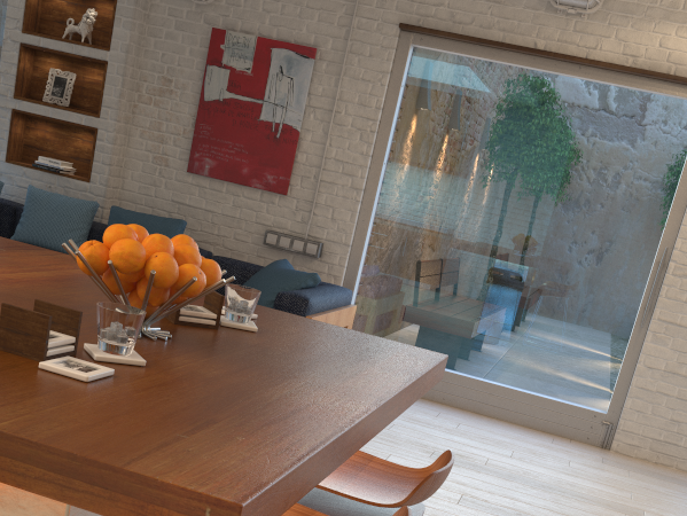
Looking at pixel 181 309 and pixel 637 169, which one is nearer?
pixel 181 309

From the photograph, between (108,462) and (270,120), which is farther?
(270,120)

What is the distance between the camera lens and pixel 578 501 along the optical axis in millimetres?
5094

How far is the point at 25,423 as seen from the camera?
53.1 inches

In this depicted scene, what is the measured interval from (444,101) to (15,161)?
122 inches

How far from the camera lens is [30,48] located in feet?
24.4

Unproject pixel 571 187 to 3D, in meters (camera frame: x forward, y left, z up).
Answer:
(6.67, -1.46, 0.43)

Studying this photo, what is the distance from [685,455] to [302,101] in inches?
135

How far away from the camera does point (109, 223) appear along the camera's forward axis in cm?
678

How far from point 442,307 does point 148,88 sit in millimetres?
2545

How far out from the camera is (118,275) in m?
2.06

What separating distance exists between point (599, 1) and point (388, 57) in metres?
1.32

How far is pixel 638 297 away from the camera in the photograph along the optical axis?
6.57 metres

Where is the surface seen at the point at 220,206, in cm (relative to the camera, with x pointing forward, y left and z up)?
(717, 86, 34)

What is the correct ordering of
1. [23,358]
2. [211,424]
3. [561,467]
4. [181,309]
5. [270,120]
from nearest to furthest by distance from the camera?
[211,424], [23,358], [181,309], [561,467], [270,120]

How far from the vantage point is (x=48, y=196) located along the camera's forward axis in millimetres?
6907

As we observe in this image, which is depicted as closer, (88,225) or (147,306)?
(147,306)

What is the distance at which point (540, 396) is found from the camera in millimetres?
6673

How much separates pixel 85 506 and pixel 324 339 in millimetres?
1385

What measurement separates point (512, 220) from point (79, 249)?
499 centimetres

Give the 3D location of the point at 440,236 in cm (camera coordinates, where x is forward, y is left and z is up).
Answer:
(689, -65, 13)

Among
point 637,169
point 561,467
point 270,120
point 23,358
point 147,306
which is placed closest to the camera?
point 23,358

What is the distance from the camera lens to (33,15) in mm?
7402
